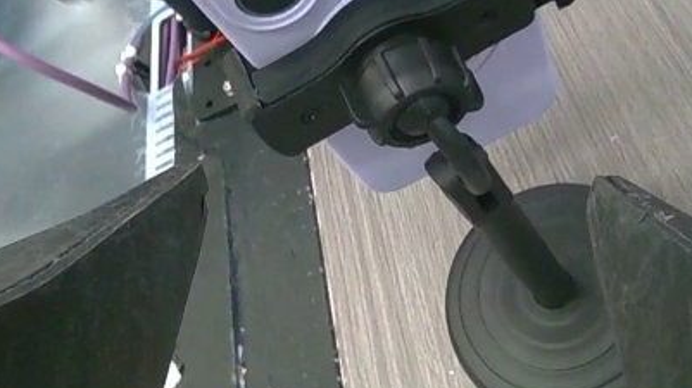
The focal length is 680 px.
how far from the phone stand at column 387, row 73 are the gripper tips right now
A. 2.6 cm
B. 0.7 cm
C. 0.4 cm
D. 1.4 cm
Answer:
A
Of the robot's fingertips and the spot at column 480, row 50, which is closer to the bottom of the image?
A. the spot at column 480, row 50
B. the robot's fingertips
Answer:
B
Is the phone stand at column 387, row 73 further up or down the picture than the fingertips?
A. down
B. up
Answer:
B
